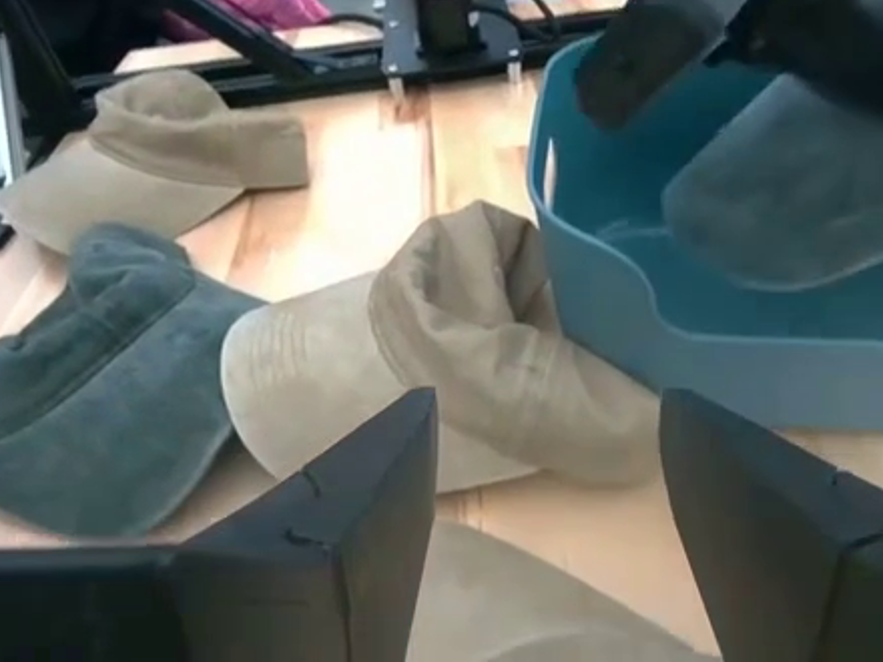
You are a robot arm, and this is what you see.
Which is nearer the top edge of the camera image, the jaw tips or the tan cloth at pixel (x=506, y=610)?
the jaw tips
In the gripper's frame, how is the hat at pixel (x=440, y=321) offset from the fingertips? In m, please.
left: 0.035 m / down: 0.046 m / forward: 0.156 m
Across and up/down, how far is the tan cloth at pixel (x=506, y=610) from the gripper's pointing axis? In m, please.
left: 0.008 m / down: 0.116 m
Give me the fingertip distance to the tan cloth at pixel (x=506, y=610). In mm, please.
137 mm
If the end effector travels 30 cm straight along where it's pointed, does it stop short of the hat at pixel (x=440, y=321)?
no
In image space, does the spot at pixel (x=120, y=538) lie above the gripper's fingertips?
no
